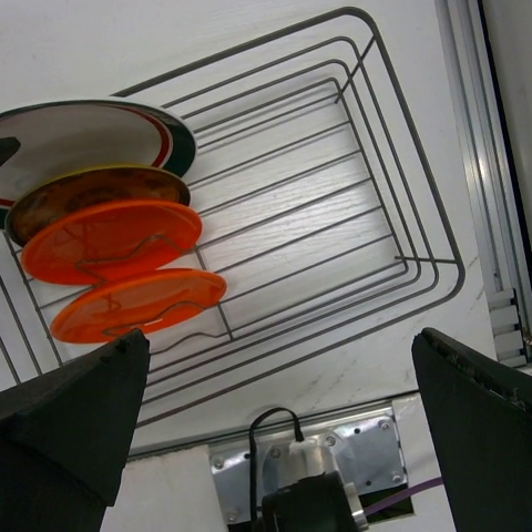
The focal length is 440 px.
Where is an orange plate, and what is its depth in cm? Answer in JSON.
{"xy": [152, 302], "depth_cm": 36.4}
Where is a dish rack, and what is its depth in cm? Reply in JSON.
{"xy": [329, 241], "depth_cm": 45.5}
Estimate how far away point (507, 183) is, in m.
0.479
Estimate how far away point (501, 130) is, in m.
0.478
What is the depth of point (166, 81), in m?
0.440
